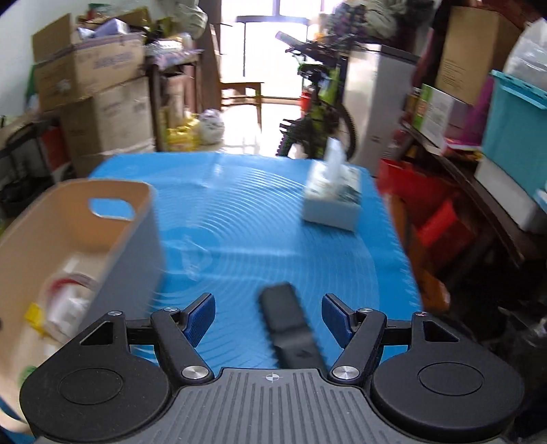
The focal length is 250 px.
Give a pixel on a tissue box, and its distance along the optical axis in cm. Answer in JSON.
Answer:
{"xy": [331, 202], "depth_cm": 37.2}

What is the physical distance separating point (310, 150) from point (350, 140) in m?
0.648

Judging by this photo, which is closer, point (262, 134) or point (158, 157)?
point (158, 157)

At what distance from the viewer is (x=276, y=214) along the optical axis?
1.381ft

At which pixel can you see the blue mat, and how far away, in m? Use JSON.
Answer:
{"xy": [259, 222], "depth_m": 0.403}

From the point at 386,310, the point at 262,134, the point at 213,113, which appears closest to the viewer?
the point at 386,310

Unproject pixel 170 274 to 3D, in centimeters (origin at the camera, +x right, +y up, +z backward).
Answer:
(-13.6, -4.4, -31.6)

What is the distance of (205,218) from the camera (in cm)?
40.4

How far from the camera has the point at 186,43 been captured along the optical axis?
123.2cm

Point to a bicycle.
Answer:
(318, 116)

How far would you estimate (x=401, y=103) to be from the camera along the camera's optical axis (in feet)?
3.657

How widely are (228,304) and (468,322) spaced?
28.59 inches

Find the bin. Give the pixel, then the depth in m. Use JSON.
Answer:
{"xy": [112, 219], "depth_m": 0.302}

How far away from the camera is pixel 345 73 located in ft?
5.203

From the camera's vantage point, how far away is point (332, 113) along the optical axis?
96.2 centimetres

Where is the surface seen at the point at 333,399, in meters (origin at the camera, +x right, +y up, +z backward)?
(0.013, -0.036, -0.048)

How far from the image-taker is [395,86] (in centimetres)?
106.6

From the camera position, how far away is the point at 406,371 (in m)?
0.053

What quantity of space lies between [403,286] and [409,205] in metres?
0.712

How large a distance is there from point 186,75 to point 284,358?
1912 millimetres

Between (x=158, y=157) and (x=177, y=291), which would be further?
(x=158, y=157)
